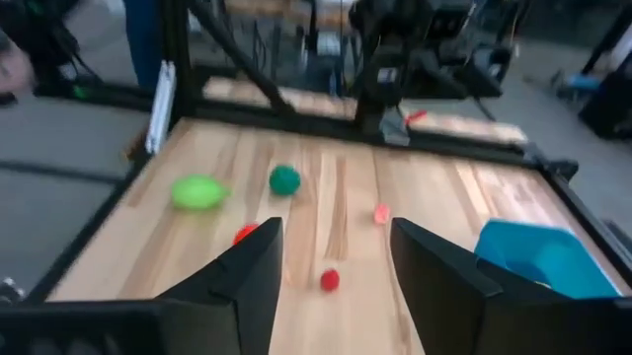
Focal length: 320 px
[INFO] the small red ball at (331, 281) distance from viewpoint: 15 in
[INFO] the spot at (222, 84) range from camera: 29 in
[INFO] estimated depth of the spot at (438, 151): 25 in
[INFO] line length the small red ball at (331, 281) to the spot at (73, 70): 25 in
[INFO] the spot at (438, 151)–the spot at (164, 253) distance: 20 in
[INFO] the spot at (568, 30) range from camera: 172 in
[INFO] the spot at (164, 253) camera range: 15 in
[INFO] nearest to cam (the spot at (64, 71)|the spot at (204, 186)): the spot at (204, 186)
